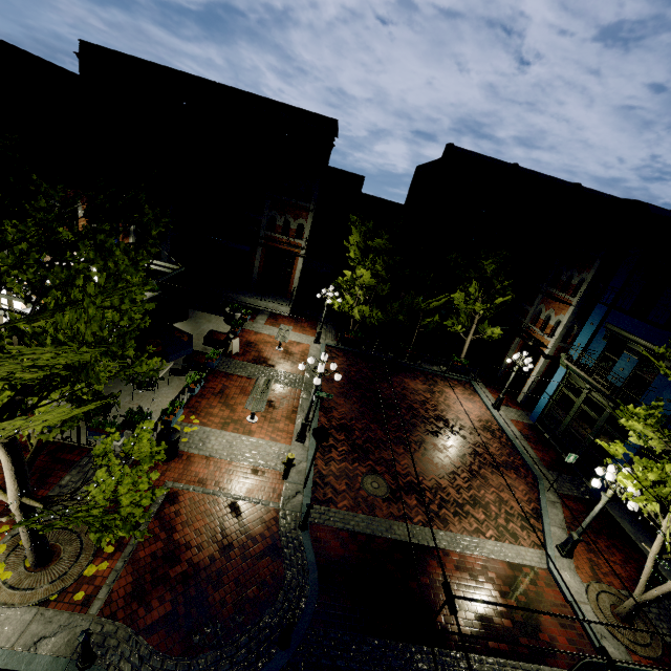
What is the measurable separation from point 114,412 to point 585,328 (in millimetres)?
20923

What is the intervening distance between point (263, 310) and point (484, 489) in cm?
1657

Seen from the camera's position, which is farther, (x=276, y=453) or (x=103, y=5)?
(x=103, y=5)

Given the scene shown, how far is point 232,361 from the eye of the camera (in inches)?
637

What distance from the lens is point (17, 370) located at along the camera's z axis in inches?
148

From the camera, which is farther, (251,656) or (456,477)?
(456,477)

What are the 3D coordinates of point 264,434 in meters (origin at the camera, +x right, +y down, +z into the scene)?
(-2.59, 3.63, 12.28)

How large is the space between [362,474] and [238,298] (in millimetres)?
15372

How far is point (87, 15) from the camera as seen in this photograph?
75000mm

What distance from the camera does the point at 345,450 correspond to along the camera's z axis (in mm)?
12836

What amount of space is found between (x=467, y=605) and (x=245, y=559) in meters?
5.85

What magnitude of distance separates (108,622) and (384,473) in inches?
333

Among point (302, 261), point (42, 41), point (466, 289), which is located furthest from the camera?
point (42, 41)

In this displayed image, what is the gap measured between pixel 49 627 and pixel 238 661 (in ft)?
11.6

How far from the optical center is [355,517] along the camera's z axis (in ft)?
33.6

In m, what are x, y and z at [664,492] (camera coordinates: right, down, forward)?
(7.92, 3.78, 8.09)

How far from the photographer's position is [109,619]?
6.57m

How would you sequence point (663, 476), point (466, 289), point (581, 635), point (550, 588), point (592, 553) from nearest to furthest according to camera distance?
1. point (663, 476)
2. point (581, 635)
3. point (550, 588)
4. point (592, 553)
5. point (466, 289)

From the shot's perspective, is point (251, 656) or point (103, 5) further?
point (103, 5)

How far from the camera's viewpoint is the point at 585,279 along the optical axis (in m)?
18.1

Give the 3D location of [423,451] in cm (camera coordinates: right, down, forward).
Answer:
(366, 484, 1402)

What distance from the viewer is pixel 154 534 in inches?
322

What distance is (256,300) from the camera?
75.6 feet
